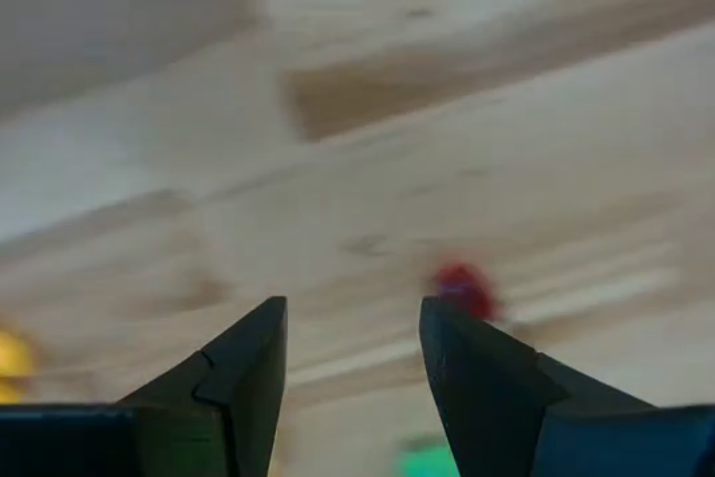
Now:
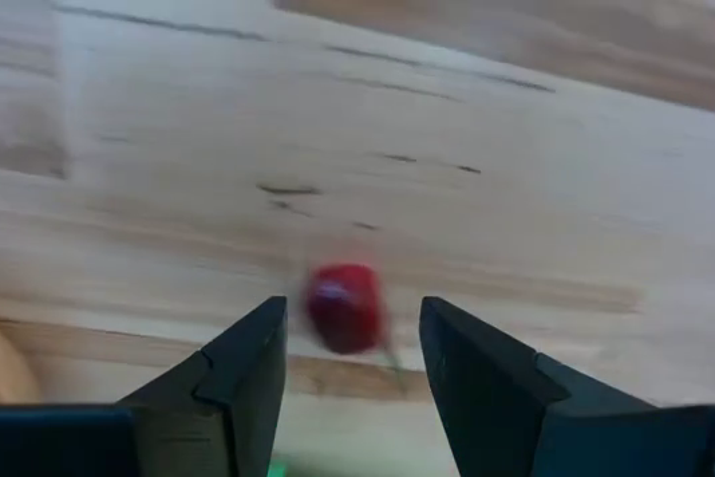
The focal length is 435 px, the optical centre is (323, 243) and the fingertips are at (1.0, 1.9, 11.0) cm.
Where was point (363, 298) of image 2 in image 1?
[465, 286]
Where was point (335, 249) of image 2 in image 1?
[423, 263]
